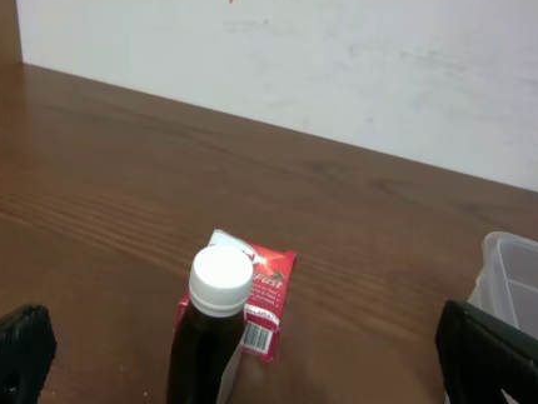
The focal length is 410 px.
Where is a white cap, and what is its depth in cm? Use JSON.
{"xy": [220, 280], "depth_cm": 18.6}
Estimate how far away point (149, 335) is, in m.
0.28
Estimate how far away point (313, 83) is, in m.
0.59
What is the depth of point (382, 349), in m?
0.30
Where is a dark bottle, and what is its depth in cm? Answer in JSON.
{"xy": [205, 347], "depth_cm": 19.7}
